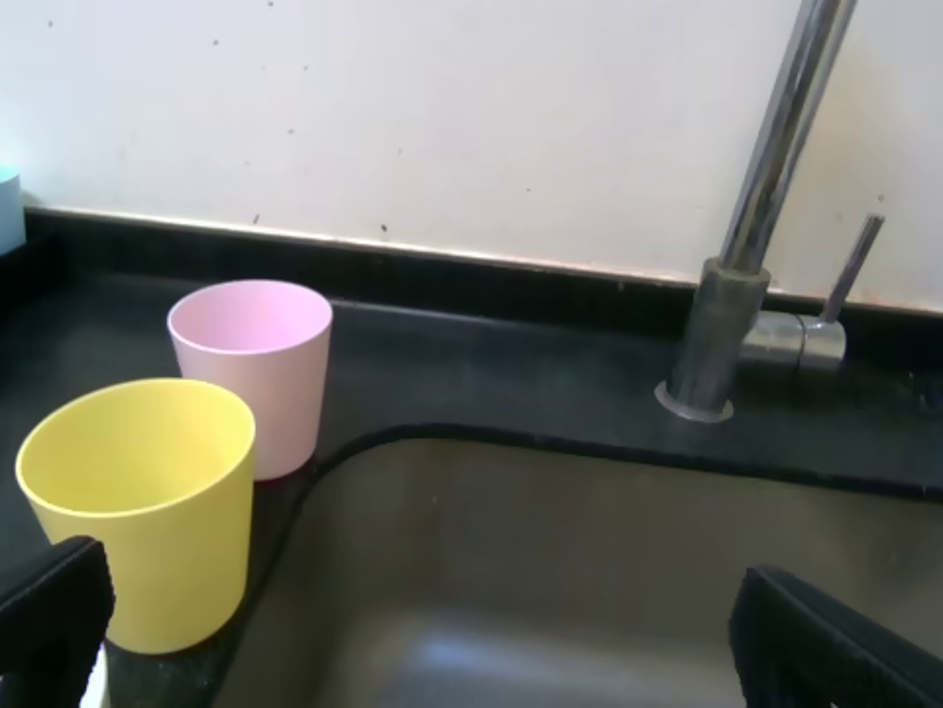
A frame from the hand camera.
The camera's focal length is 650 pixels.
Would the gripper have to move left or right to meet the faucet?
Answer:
Right.
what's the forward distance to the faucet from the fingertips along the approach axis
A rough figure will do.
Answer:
268 mm.
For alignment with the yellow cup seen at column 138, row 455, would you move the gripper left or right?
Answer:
Left.
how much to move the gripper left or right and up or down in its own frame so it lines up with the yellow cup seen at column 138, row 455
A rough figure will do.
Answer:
Left by 116 mm and down by 78 mm.
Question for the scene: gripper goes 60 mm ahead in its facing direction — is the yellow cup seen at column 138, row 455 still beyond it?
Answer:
Yes.
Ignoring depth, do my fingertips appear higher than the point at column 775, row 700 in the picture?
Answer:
Yes.
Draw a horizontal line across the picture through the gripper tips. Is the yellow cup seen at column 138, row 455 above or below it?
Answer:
Above.
